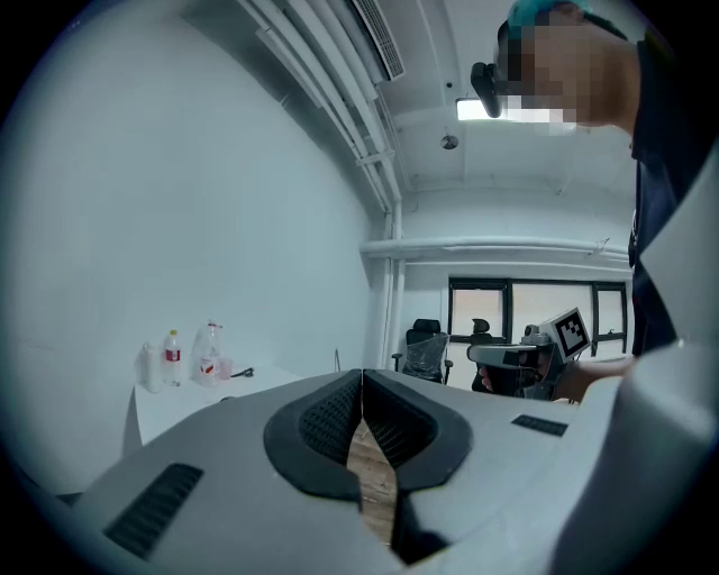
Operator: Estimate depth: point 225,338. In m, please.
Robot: 0.74 m
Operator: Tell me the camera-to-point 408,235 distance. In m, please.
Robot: 2.27 m
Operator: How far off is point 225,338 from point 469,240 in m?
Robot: 2.35 m
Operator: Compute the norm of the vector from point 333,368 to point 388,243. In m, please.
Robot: 1.61 m
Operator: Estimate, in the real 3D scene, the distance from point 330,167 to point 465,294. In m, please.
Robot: 2.41 m
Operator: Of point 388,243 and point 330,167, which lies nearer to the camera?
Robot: Point 330,167
